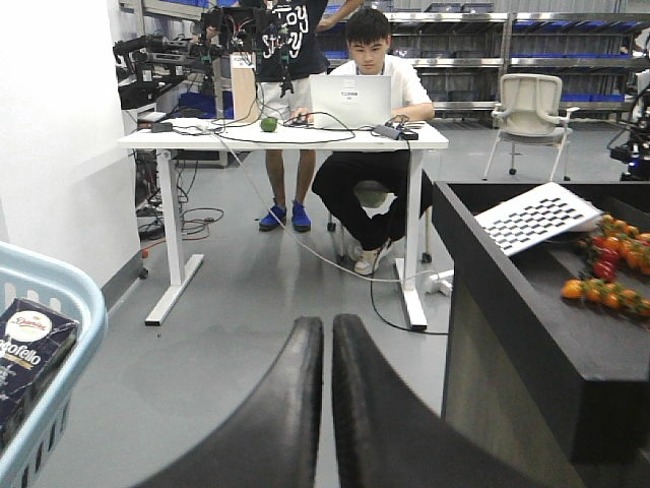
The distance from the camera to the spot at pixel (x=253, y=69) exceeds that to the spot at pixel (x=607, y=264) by 1.37 m.
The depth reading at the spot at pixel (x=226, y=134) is 1.94 m.
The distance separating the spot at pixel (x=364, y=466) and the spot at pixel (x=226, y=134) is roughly 1.95 m.
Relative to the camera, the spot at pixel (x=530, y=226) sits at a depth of 0.93 m.
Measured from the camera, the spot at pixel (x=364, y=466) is 0.07 m away.
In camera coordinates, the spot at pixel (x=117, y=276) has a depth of 2.20 m.
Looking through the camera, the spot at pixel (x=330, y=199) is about 2.42 m away.
